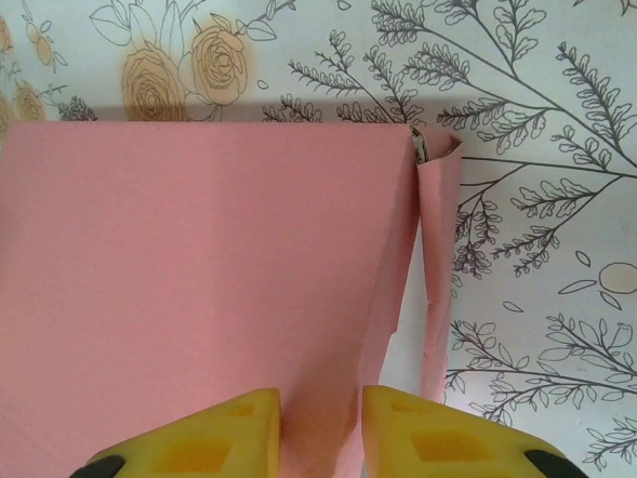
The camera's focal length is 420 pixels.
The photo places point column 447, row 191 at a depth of 10.6 cm.
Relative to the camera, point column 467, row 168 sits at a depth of 11.6 cm.
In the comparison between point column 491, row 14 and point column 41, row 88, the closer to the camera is point column 491, row 14.
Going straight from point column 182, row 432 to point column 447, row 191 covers 8.0 cm.
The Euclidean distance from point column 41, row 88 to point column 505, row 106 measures 22.4 cm.
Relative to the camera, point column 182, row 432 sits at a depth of 7.0 cm.
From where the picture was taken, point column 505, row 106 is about 10.5 cm away.
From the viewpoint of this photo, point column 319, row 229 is 10.4 cm away.
